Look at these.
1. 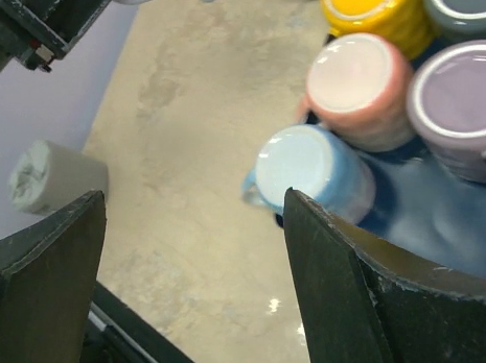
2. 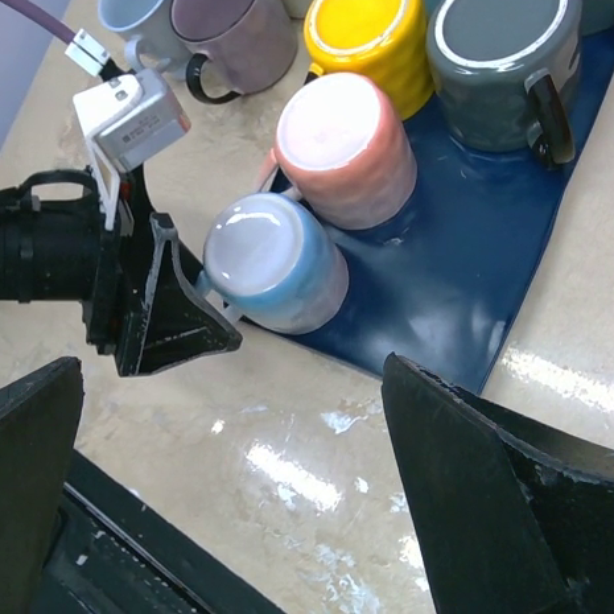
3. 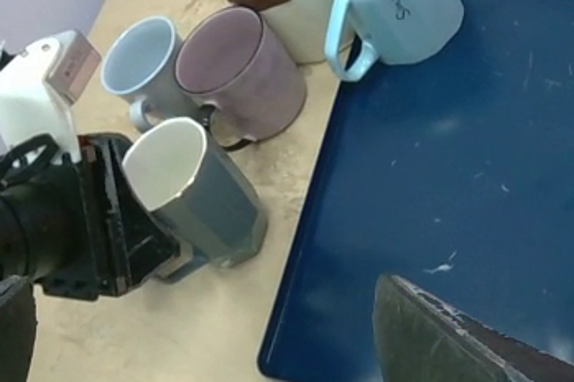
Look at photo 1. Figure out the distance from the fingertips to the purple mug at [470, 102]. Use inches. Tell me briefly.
9.2 in away.
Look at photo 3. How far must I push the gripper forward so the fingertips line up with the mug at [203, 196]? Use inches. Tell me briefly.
Something like 8.6 in.
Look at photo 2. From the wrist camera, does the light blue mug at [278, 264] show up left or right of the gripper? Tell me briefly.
For the light blue mug at [278, 264], it's right.
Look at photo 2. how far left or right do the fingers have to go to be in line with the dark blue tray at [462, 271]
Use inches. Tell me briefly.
6.4 in to the right, roughly.
